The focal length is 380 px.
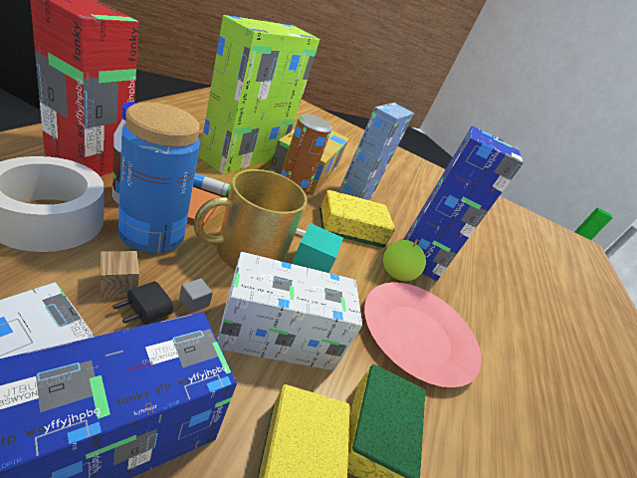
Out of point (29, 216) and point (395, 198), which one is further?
point (395, 198)

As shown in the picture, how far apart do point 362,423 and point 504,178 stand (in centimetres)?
34.8

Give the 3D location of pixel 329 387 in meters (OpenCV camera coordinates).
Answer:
(0.011, 0.147, 0.372)

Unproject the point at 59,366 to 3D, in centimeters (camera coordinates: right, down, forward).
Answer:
(-15.4, 7.6, 22.2)

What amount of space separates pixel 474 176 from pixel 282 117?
1.117ft

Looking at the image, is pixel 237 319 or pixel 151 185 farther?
pixel 151 185

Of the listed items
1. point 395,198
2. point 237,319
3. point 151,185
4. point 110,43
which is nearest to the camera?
point 237,319

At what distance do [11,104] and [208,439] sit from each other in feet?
8.769

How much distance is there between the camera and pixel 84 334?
0.301 meters

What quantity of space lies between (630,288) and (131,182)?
1.829 metres

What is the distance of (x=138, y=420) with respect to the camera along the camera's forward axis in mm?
216

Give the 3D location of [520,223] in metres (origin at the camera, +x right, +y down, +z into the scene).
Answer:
(0.478, -0.037, 0.891)

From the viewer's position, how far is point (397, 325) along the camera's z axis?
1.540 ft

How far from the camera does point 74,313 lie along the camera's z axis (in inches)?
12.29

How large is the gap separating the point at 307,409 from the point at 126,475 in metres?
0.133

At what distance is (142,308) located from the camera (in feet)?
1.140

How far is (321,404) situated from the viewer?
0.315 metres

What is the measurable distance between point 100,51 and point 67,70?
1.71 inches

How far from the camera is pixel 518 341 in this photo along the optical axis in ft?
1.752

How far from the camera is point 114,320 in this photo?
0.351 m

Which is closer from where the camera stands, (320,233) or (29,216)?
(29,216)

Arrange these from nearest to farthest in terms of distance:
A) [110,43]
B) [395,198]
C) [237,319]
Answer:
1. [237,319]
2. [110,43]
3. [395,198]

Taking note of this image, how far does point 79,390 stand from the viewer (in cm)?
21.6
